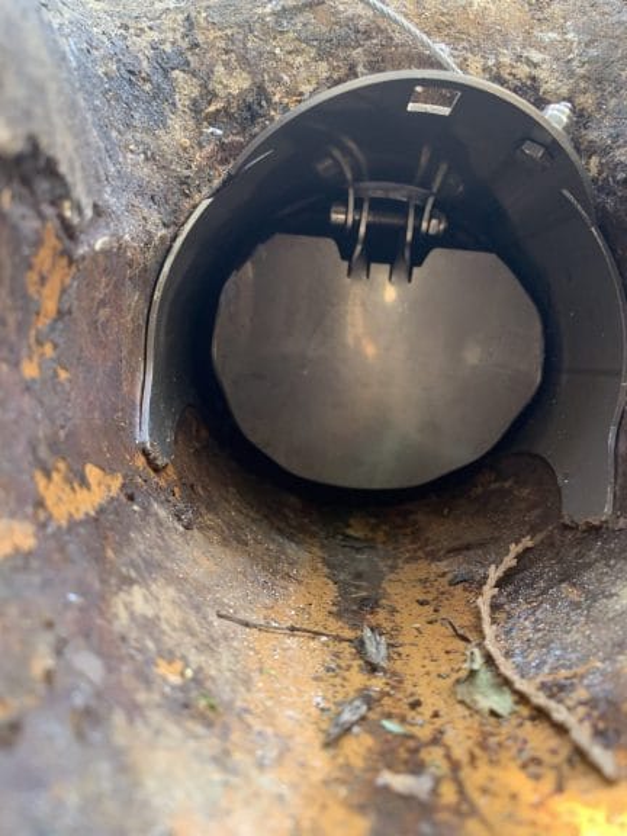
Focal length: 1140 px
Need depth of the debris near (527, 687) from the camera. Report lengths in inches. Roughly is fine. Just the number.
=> 15
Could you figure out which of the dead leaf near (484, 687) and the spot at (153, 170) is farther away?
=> spot at (153, 170)
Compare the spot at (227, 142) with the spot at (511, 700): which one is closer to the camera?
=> spot at (511, 700)
